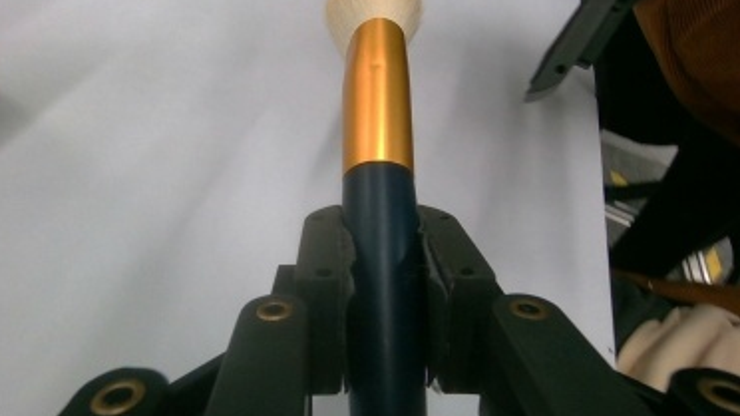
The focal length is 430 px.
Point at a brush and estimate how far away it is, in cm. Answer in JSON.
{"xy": [372, 10], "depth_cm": 10.6}
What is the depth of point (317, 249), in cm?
7.8
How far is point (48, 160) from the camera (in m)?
0.183
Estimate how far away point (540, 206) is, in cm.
24.3
